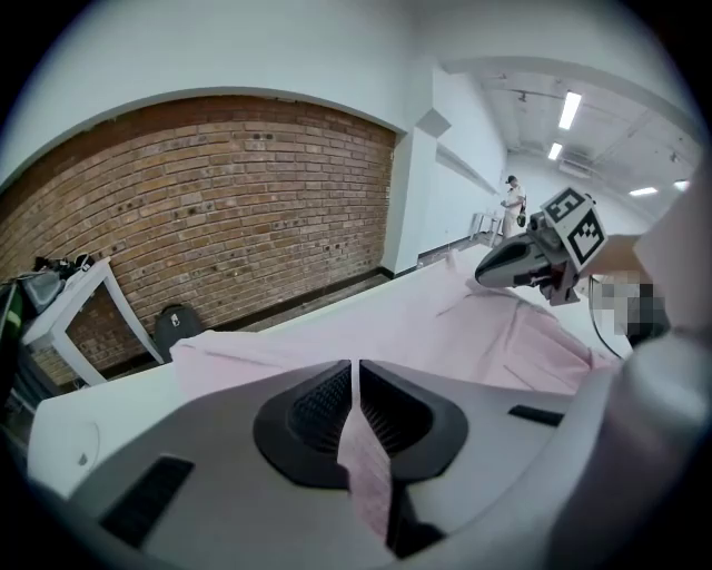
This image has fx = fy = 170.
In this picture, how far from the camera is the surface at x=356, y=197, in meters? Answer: roughly 1.28m
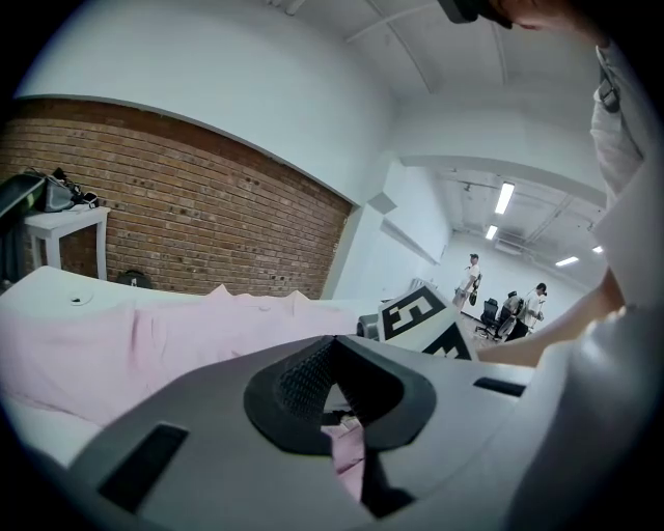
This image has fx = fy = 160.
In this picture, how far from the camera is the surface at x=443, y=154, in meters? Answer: roughly 1.18m
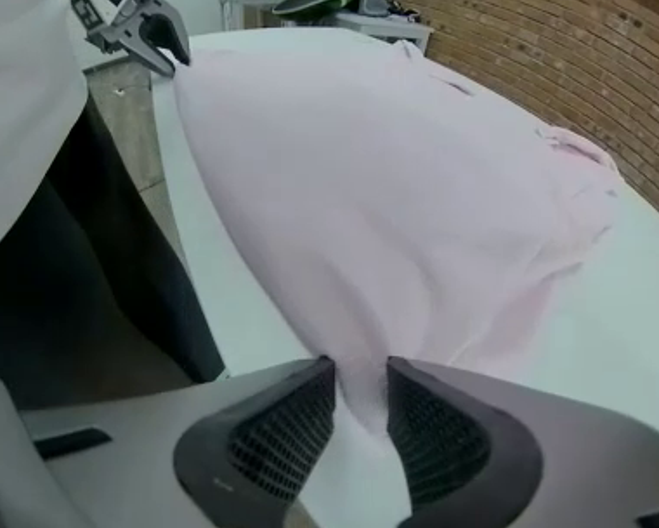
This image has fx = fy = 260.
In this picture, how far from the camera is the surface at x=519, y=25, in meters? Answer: roughly 0.78m
